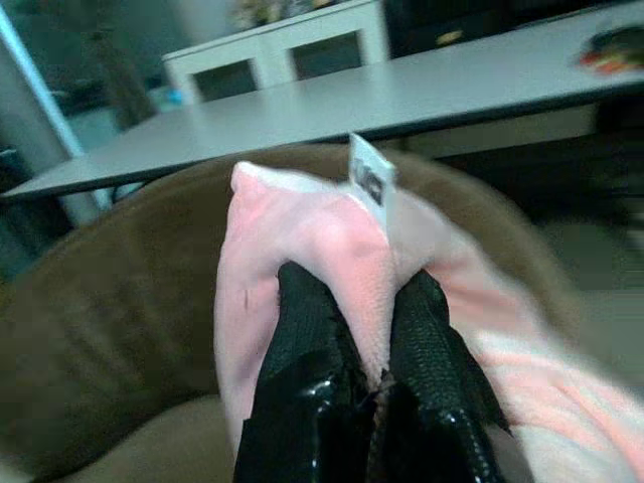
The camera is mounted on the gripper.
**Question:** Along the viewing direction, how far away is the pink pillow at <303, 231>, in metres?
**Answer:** 0.086 metres

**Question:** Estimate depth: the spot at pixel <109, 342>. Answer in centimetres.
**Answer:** 63.5 centimetres

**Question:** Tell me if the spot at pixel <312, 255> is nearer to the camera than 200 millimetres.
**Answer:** Yes

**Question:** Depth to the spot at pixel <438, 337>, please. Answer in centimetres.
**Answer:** 6.1 centimetres

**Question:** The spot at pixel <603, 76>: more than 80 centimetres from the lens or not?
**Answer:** No

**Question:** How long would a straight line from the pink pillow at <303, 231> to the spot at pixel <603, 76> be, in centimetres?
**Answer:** 65.1 centimetres

